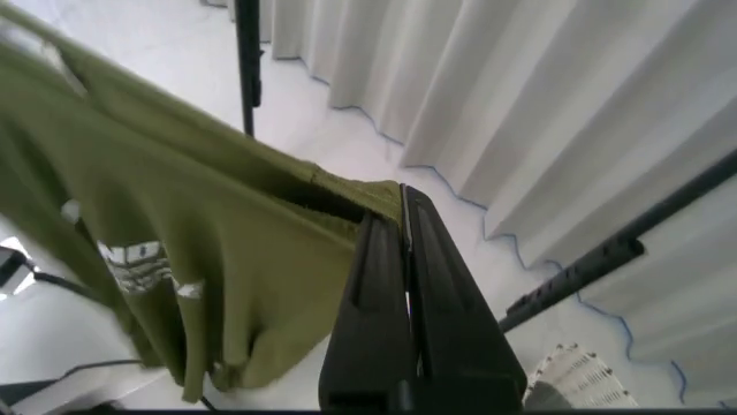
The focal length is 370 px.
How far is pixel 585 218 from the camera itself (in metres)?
1.06

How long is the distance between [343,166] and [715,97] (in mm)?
1038

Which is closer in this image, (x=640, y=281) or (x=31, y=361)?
(x=31, y=361)

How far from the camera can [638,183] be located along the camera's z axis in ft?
3.05

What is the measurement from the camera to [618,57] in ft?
2.83

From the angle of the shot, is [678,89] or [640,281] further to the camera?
[640,281]

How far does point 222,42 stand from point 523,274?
1.59 metres

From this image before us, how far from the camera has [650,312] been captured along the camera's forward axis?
114.6 cm

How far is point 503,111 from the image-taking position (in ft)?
3.69

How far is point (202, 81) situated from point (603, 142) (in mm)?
1442

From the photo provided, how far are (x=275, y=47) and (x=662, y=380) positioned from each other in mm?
1905

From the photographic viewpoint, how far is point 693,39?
2.468 ft

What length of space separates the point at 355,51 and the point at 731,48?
1030mm

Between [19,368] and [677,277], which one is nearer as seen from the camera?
[19,368]

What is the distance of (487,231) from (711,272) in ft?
1.98

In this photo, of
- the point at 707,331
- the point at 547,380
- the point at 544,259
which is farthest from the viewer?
the point at 544,259

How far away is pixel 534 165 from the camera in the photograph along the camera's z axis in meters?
1.14

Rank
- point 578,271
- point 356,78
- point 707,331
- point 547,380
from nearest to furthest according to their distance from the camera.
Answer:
point 578,271
point 547,380
point 707,331
point 356,78

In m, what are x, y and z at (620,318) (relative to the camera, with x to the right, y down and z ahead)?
(0.869, 0.376, 1.250)

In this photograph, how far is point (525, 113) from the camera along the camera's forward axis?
109.5 centimetres

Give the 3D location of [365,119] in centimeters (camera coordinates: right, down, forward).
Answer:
(0.7, -37.2, 157.5)

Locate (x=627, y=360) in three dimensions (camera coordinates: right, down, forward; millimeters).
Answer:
(853, 493, 1193)

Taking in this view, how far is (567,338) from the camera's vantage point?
1.19 metres
